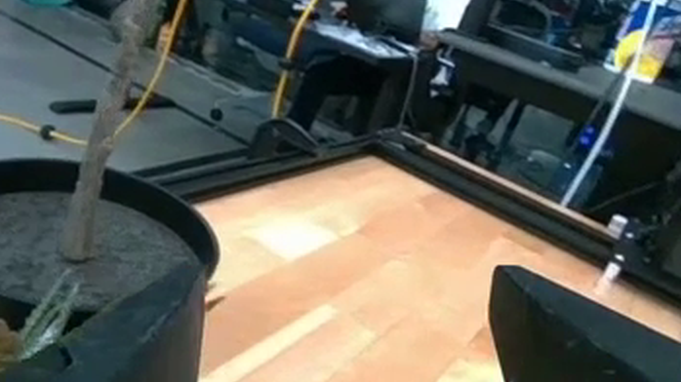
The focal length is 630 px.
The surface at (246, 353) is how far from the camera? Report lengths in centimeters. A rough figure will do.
37
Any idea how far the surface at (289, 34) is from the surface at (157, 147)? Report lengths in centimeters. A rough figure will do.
66
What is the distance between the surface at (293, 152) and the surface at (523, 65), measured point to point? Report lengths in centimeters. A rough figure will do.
52
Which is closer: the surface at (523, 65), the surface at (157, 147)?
surface at (523, 65)
